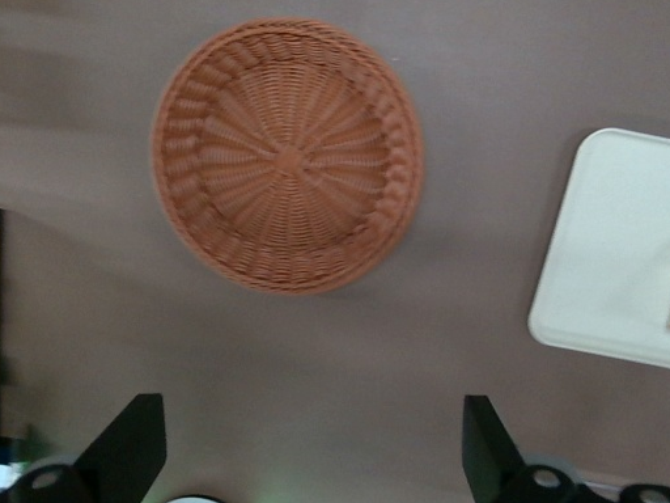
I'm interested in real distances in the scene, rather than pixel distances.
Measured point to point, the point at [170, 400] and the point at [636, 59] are 70.5 cm apart.
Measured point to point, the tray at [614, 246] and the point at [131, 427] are 59.6 cm apart.
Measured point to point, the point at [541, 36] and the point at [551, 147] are 12.1 cm apart.
